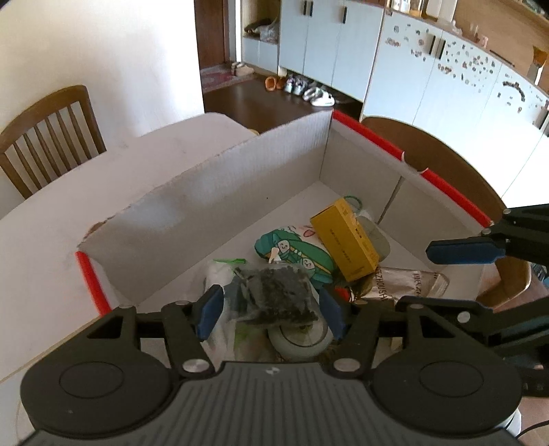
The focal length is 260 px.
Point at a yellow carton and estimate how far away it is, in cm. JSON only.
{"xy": [345, 242], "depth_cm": 21.8}
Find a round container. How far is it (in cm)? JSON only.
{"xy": [299, 338], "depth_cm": 17.5}
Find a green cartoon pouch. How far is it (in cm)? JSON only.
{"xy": [295, 252], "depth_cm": 22.8}
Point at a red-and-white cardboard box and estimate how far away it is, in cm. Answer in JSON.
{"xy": [213, 206], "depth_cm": 22.9}
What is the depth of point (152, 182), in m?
0.333
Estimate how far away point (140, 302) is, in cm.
22.6
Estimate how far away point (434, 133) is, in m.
1.397
